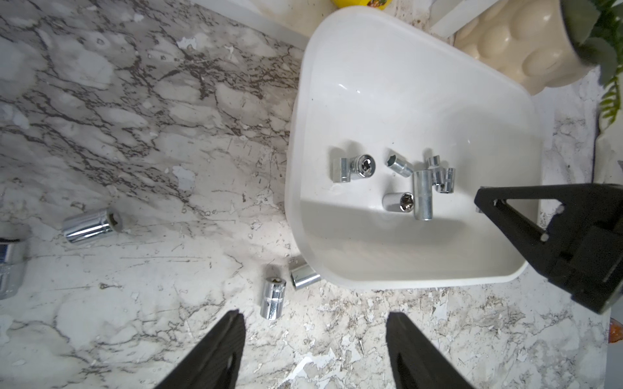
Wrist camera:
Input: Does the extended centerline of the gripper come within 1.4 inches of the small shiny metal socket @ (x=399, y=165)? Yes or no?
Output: No
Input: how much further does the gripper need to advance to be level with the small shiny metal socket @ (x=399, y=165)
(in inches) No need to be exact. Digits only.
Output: 5
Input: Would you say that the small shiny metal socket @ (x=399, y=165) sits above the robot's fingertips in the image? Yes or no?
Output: Yes
